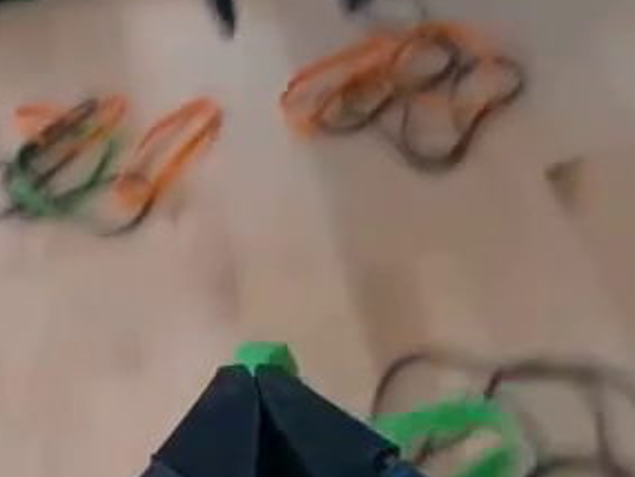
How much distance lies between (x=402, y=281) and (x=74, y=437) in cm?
15.3

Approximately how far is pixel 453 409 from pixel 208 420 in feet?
0.688

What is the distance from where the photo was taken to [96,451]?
0.924 feet

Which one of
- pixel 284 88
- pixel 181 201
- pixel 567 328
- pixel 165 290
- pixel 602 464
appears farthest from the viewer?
pixel 284 88

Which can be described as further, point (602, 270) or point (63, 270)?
point (63, 270)

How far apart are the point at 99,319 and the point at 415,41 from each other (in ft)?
0.711

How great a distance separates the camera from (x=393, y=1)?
0.421 metres

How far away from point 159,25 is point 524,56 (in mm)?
208

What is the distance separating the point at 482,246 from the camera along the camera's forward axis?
32.1cm

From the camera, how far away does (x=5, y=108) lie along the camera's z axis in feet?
1.363

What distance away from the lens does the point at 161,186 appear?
363 millimetres

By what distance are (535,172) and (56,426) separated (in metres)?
0.236

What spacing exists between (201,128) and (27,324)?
0.135m

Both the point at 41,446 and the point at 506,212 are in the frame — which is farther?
the point at 506,212

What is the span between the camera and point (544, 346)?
29.1 cm

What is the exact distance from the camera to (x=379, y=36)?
39.9 cm

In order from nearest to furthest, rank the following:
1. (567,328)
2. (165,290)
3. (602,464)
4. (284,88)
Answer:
(602,464)
(567,328)
(165,290)
(284,88)

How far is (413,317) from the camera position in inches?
11.98

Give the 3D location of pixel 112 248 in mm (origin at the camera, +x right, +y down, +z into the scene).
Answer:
(-101, 5, 344)

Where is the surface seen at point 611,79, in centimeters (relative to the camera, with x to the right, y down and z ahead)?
(13.2, -7.3, 36.7)

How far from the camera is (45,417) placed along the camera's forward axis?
293mm

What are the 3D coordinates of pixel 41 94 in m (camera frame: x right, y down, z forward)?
(-0.166, -0.087, 0.418)

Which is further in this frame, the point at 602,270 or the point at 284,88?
the point at 284,88
